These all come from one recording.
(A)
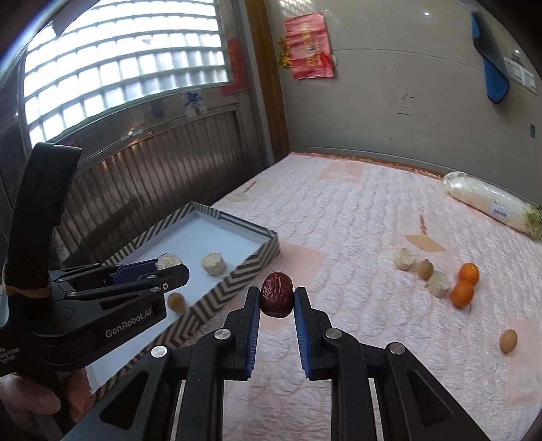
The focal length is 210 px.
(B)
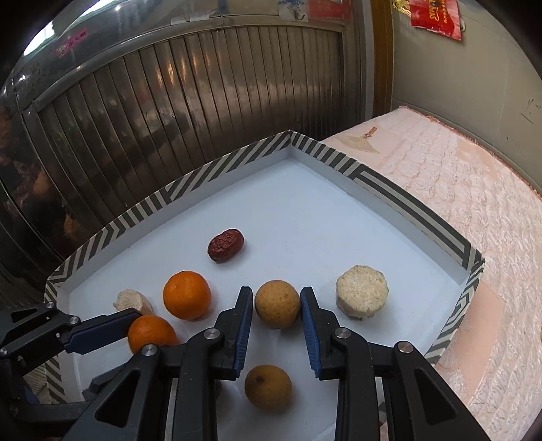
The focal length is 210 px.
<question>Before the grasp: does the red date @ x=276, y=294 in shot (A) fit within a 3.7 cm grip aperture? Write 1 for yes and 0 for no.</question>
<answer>1</answer>
